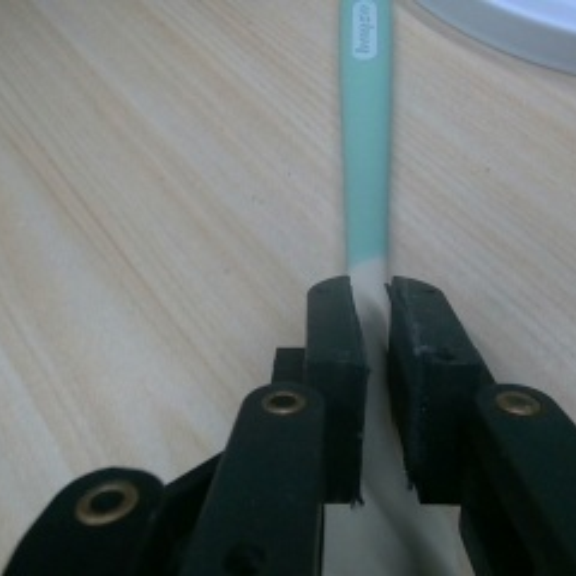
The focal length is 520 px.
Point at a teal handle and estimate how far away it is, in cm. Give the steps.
Pixel: (363, 229)
Opposite edges: (342, 134), (390, 134)
Apparent span = 390 − 342 = 48 px
Actual span ≈ 1.3 cm
Depth = focal length × actual span ÷ apparent span = 520 × 1.3 ÷ 48 = 14.1 cm
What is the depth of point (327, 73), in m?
0.152
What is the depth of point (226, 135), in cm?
14.6
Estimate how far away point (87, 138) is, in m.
0.150
